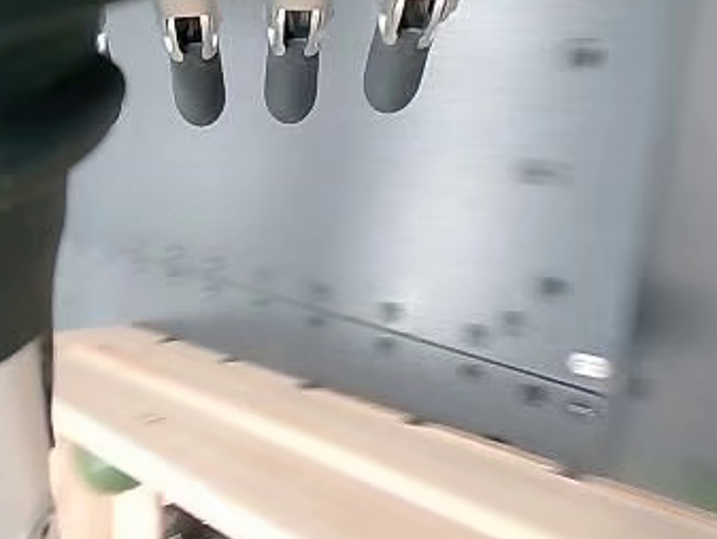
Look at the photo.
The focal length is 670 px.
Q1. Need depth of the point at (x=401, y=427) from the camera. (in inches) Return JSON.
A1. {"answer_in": 12.8}

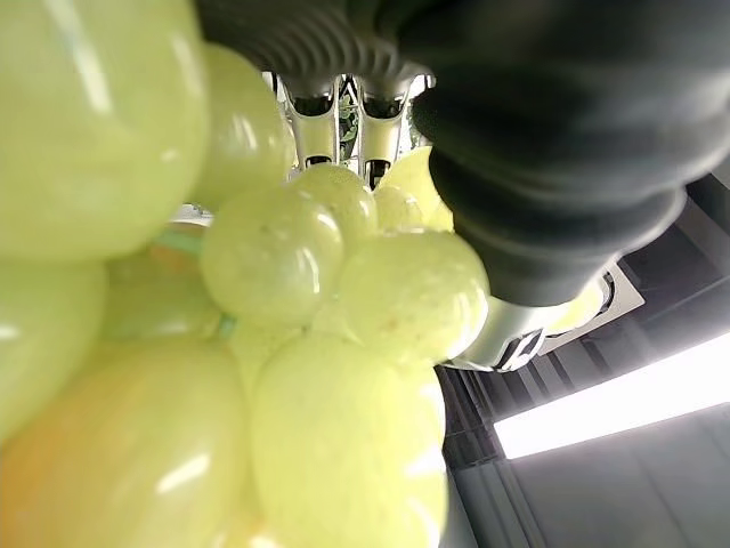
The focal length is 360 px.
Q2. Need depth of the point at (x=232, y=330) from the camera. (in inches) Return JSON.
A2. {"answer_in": 3.0}

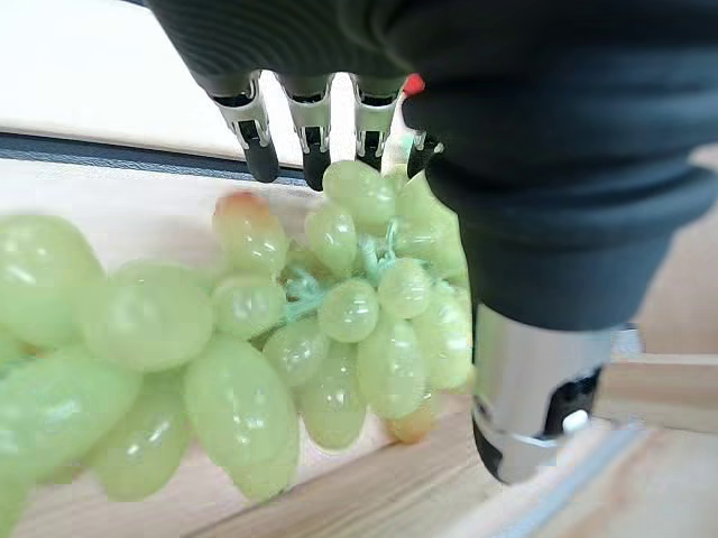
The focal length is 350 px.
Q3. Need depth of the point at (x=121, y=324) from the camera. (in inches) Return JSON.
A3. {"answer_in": 3.6}

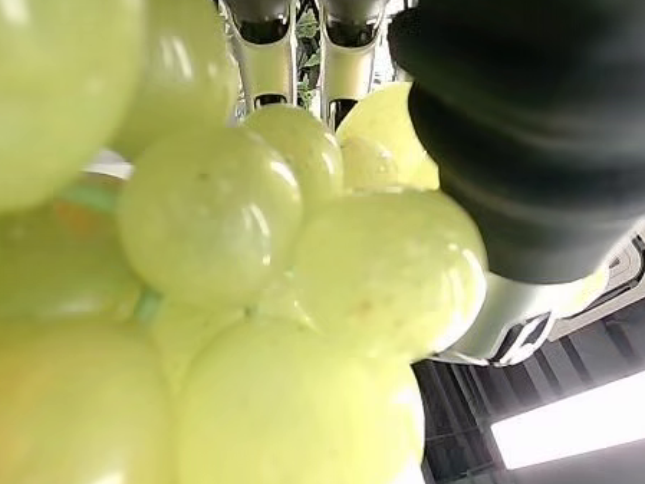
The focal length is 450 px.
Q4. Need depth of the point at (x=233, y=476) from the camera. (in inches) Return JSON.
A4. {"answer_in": 2.6}

